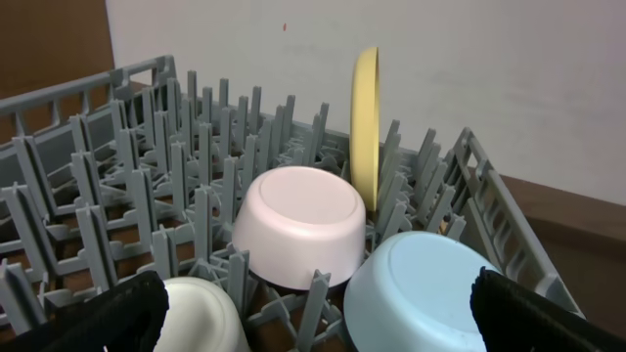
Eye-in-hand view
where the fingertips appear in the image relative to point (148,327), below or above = Above.
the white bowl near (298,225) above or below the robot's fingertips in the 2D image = Above.
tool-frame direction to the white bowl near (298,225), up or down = Down.
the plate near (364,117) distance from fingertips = 210 millimeters.
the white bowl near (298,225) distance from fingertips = 134 millimeters.
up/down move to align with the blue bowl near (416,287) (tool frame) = 74 millimeters down.
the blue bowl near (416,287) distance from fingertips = 122 millimeters.
